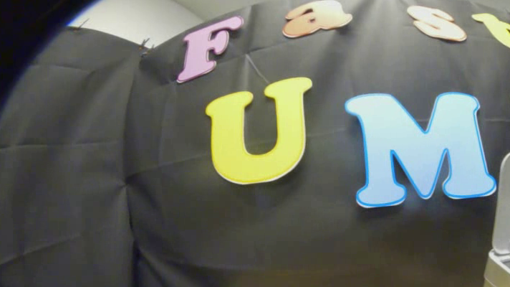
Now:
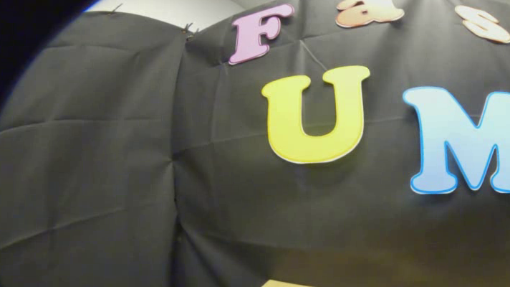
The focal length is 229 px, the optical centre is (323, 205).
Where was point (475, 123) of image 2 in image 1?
[423, 128]
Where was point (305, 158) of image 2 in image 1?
[248, 178]
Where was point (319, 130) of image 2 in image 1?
[261, 148]
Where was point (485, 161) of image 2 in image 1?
[435, 167]
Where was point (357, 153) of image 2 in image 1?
[302, 170]
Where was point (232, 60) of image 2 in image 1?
[180, 78]
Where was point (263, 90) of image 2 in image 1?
[207, 109]
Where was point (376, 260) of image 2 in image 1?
[331, 277]
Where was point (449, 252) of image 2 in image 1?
[406, 263]
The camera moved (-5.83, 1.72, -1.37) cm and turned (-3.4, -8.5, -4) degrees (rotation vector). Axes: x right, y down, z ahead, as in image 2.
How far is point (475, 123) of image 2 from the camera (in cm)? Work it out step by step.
Match in image 1: (423, 128)
Lens distortion: too large to triangulate
Depth ≈ 50.0 cm
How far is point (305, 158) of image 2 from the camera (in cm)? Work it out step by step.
Match in image 1: (248, 178)
Lens distortion: too large to triangulate
Depth ≈ 66.0 cm
